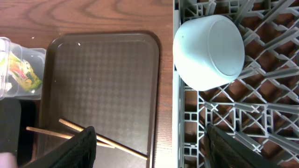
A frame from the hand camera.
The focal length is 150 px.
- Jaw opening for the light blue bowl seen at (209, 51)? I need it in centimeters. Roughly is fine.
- About 11 centimetres.
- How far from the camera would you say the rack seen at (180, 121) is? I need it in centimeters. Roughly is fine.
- About 24 centimetres.
